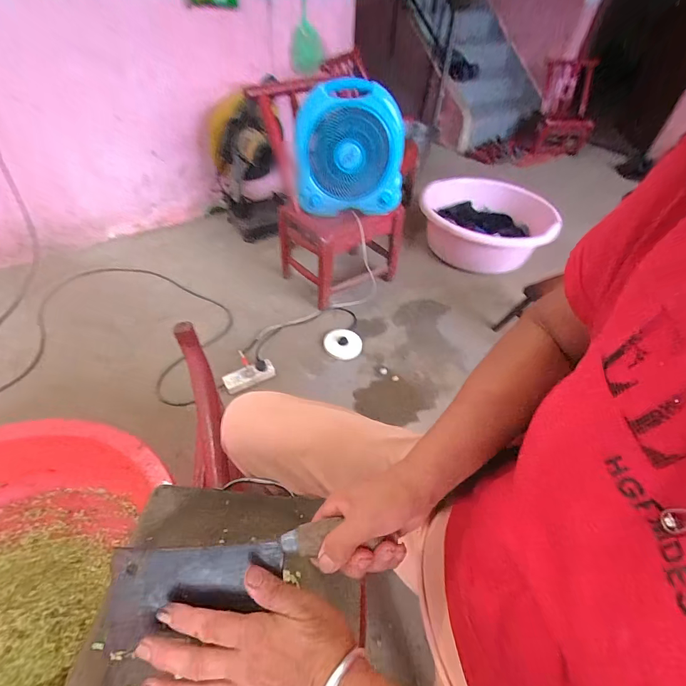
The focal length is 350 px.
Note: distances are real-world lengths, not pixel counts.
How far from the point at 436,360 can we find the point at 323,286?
19.09 inches

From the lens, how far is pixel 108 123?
1.26 m

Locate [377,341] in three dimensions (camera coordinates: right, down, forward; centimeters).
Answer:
(11.8, -0.5, 120.7)

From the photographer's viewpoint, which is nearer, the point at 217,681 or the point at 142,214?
the point at 217,681

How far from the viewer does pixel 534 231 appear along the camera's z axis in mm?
1758

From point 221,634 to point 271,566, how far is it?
0.06m

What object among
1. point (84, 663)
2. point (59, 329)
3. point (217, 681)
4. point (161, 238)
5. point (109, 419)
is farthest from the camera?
point (161, 238)

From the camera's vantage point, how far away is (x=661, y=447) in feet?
0.57

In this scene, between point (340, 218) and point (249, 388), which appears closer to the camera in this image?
point (249, 388)

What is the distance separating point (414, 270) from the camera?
1.45m

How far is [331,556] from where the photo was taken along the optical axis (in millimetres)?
291

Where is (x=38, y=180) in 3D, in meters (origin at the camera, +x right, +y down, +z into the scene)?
(-1.125, -0.600, 1.287)

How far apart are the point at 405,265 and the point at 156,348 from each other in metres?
0.97

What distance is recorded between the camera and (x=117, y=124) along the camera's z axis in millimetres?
1265

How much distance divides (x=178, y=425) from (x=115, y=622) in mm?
681

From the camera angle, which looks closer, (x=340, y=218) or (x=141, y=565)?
(x=141, y=565)

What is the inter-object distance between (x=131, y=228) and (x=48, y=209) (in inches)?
11.07

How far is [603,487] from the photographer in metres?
0.20

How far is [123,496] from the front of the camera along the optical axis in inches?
31.90

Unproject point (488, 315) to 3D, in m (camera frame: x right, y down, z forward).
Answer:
(0.542, -0.104, 1.298)

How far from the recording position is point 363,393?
1065 millimetres

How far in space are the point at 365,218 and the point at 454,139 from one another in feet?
5.46

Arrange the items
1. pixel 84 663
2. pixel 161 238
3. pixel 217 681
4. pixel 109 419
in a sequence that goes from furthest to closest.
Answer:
pixel 161 238 > pixel 109 419 > pixel 84 663 > pixel 217 681
